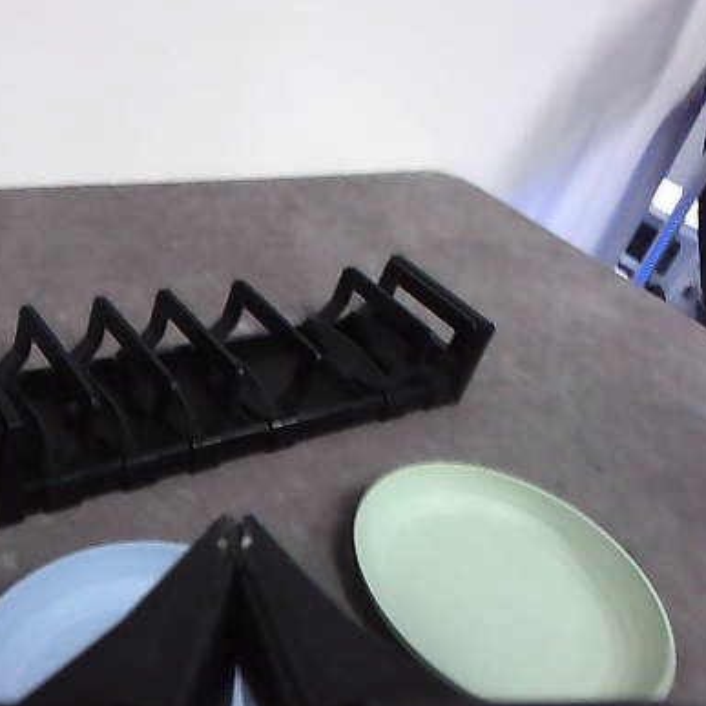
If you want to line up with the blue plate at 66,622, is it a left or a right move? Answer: Left
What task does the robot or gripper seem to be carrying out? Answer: It seems to be placing dishes into a rack.
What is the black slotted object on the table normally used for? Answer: Holding dishes upright
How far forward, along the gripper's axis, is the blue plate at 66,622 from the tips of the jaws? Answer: 0.240 m
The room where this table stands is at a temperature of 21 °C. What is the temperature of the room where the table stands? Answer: The room is at 21 °C.
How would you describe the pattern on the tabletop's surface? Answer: Mottled grey-brown
